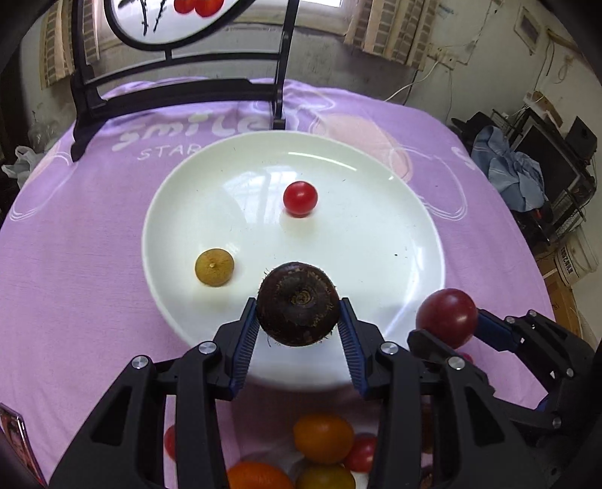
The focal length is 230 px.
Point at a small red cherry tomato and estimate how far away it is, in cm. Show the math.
Pixel: (300, 198)
Edge pixels: (288, 214), (310, 184)
Size in pixels = √((310 - 288)² + (214 - 184)²) = 37 px
Actual size ≈ 3.3 cm
Distance = focal length × actual size / size in pixels = 230 × 3.3 / 37 = 20.5 cm
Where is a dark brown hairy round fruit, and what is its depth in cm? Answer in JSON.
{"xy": [298, 304], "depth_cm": 10.8}
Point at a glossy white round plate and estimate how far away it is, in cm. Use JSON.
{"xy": [376, 181], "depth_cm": 24.3}
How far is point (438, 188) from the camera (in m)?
0.28
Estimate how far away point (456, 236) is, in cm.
24.0
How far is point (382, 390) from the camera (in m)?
0.06
